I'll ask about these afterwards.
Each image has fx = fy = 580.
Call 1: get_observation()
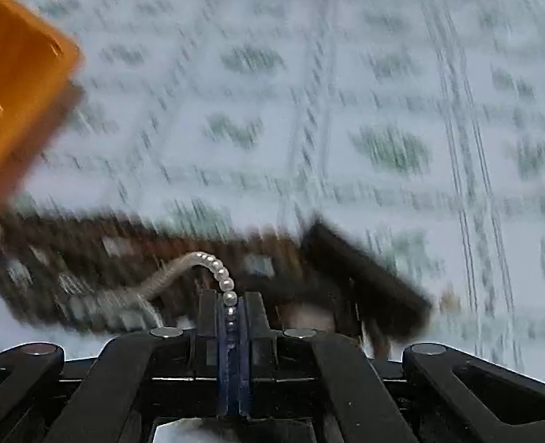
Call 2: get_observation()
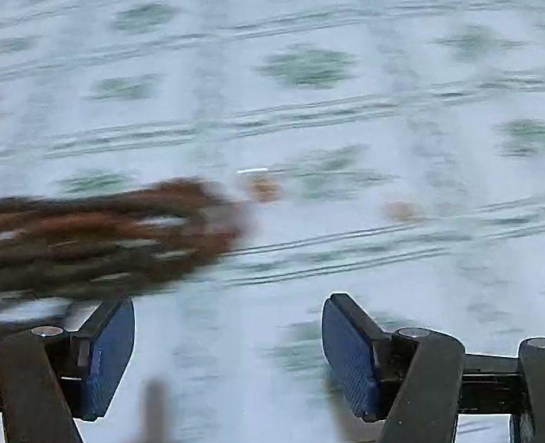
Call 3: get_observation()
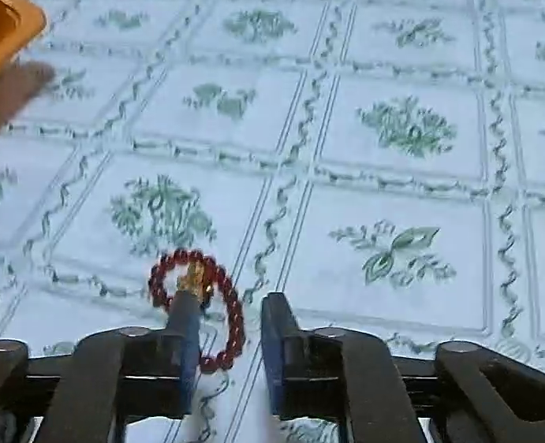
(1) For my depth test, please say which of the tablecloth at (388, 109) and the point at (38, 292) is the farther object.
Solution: tablecloth at (388, 109)
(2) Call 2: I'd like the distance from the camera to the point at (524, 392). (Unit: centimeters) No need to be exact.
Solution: 8
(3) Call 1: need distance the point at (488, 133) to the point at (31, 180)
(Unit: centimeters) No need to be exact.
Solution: 28
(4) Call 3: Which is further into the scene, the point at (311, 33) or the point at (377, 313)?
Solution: point at (311, 33)
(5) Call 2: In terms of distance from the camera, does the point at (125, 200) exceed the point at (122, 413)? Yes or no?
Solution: yes
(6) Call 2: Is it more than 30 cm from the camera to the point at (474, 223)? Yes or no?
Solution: no
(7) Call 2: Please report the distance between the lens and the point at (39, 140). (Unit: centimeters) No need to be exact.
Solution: 29
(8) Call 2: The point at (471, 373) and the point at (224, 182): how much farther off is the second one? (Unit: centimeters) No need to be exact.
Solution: 16
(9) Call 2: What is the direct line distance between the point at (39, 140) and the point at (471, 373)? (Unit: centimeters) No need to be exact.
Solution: 26
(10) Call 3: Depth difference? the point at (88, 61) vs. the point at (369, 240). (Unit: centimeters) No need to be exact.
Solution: 10
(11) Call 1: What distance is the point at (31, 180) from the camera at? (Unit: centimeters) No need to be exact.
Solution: 32
